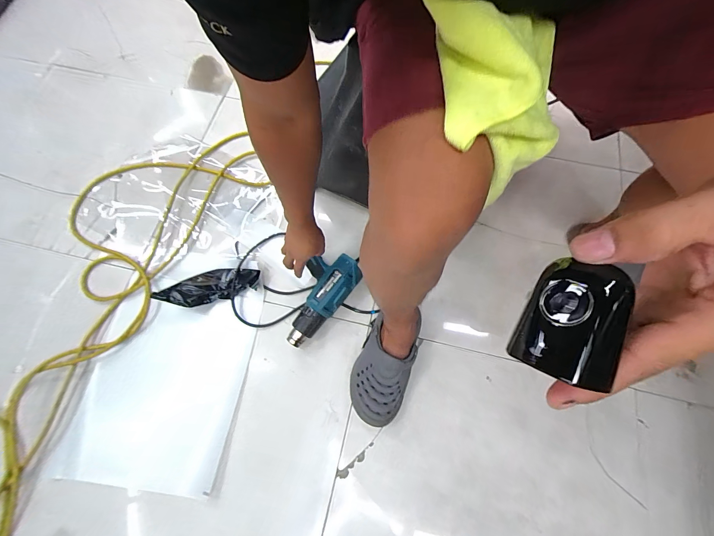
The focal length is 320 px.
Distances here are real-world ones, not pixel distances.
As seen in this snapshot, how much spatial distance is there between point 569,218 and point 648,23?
55.4 centimetres

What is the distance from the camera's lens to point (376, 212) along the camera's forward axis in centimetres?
32.1

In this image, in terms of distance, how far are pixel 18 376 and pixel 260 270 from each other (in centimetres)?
172.9

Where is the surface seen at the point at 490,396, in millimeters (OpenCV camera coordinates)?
(287, 276, 682)

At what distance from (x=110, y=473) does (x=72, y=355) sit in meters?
0.270

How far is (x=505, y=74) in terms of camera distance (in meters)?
0.261

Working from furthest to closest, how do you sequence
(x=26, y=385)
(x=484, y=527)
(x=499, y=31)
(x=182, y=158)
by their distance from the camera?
(x=182, y=158) > (x=26, y=385) > (x=484, y=527) > (x=499, y=31)

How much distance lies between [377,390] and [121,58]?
125.0 cm

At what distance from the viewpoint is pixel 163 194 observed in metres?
0.908

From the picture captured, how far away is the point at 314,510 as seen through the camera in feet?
2.027

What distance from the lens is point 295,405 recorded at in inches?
26.64

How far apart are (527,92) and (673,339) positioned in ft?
0.678

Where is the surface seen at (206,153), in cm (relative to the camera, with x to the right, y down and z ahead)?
(-42.0, -31.8, 88.4)

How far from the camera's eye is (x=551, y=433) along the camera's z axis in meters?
0.643

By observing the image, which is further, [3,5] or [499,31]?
[3,5]

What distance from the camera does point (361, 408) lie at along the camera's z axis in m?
0.639

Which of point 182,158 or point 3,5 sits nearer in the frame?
point 182,158

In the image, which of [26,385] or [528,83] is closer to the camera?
[528,83]

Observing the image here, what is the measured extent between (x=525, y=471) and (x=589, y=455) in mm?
132

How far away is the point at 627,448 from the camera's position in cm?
63.7

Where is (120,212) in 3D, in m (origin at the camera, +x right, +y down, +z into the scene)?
(-0.631, -0.149, 0.844)

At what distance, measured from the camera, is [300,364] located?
0.711m

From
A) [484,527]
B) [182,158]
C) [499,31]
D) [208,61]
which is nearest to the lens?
[499,31]
